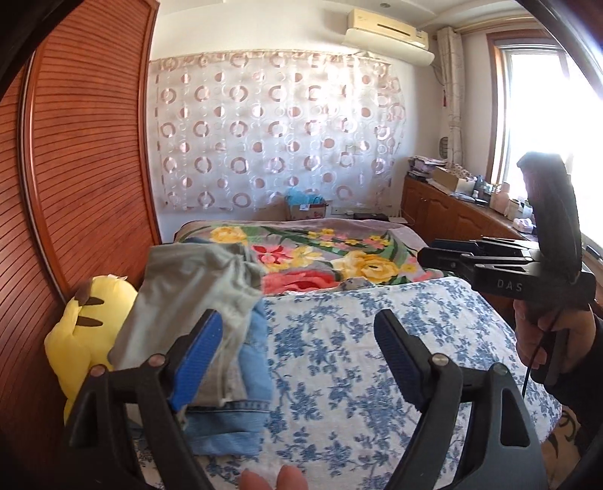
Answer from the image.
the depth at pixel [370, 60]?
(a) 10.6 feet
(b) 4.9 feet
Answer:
b
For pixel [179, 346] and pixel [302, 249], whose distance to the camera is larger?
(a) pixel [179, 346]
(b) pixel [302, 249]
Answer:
b
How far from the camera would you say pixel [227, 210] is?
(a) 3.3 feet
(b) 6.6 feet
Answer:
b
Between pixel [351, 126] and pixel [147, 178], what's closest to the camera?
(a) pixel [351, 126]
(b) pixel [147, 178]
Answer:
b
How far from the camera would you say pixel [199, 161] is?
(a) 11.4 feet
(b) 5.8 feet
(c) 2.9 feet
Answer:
b
